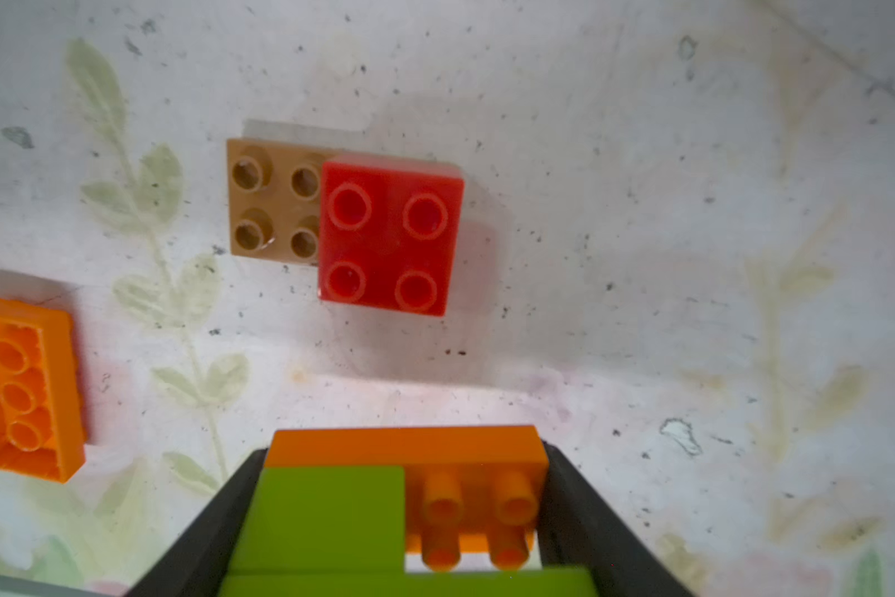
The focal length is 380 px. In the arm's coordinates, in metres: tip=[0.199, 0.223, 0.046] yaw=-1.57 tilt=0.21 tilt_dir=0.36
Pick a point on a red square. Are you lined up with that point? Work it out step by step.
Red square: pixel (392, 233)
Going straight down, the gripper lands at: (402, 469)
Gap right in the image ≈ -0.004 m
Gap up in the image ≈ 0.056 m
Image right, in the arm's axes = (cos(yaw), sin(yaw)) = (cos(-1.57), sin(-1.57)) = (0.001, -1.000)
Image up, in the arm's axes = (-sin(yaw), cos(yaw)) = (1.000, 0.001)
Move = gap right * image right + gap up * image up = -0.004 * (0.001, -1.000) + 0.056 * (1.000, 0.001) = (0.056, 0.004) m
New position = tip + move = (0.199, 0.223) + (0.056, 0.004) = (0.255, 0.227) m
Distance to move = sqrt(0.056^2 + 0.004^2) = 0.056 m
Lined up (within 0.02 m)? 0.056 >= 0.02, so no
